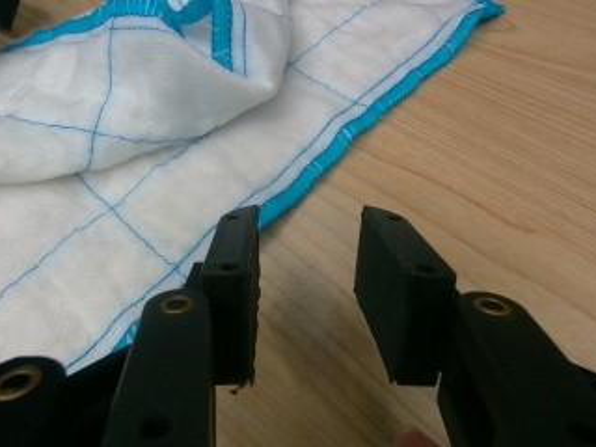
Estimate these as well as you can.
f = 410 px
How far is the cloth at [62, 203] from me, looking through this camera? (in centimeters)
13.6
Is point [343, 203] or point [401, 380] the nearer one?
point [401, 380]
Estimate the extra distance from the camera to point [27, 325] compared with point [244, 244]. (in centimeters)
3.3
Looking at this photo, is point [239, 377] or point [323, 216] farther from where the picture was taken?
point [323, 216]
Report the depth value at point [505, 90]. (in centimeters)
16.6
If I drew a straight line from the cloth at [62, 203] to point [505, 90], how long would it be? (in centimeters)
17.4
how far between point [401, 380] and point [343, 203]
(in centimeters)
7.0
